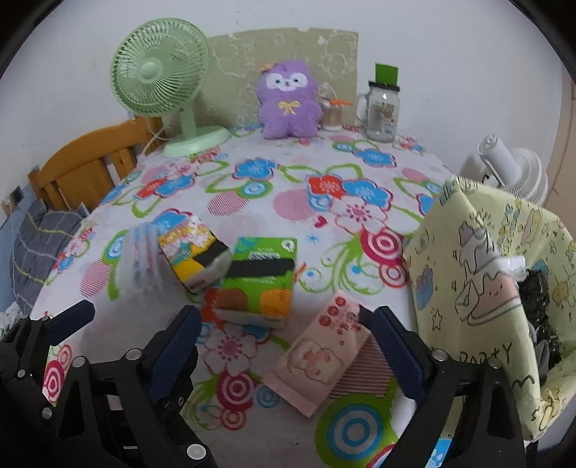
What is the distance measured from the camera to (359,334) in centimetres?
14.2

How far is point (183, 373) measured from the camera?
89 mm

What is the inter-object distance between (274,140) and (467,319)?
465 mm

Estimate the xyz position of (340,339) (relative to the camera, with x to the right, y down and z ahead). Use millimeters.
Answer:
(37, 63, 139)

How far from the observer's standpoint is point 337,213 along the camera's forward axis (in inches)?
9.78

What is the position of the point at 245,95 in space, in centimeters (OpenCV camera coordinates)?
(-10.8, -40.3, 48.6)

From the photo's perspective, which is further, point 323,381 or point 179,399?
point 323,381

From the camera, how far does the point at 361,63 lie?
0.406 meters

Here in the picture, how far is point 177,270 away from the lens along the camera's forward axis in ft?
0.561

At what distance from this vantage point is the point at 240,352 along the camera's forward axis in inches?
5.69

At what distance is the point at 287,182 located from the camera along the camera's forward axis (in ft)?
0.992

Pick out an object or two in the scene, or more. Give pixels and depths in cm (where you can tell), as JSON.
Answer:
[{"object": "purple plush toy", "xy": [288, 102], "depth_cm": 39.8}, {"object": "clear plastic pack", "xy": [142, 259]}, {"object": "green tissue pack", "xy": [257, 277], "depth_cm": 16.0}, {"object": "yellow fabric basket", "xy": [504, 288]}, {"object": "white fan", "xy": [511, 169]}, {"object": "pink tissue pack", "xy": [324, 354], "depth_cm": 13.2}]

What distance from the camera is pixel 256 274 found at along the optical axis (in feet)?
0.532

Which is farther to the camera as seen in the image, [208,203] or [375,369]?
[208,203]

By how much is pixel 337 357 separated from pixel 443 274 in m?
0.087

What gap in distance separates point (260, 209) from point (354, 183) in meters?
0.141

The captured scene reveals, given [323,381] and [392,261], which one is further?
[392,261]

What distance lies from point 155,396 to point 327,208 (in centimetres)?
24.3
